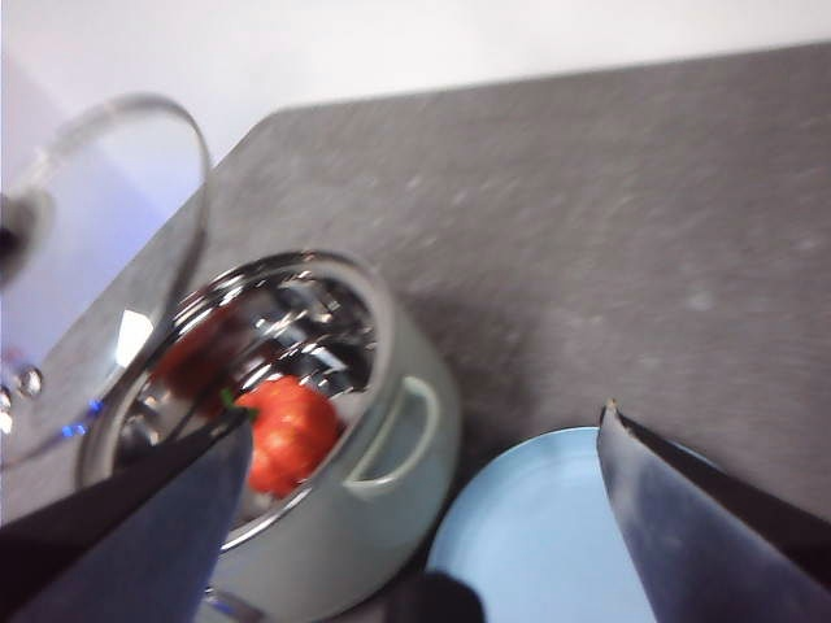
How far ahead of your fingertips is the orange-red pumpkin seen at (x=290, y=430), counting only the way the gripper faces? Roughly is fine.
22 cm.
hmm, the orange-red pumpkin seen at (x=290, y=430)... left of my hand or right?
Left.
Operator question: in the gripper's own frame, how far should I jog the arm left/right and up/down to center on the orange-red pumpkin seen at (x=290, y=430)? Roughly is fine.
9 cm to the left, 14 cm down.
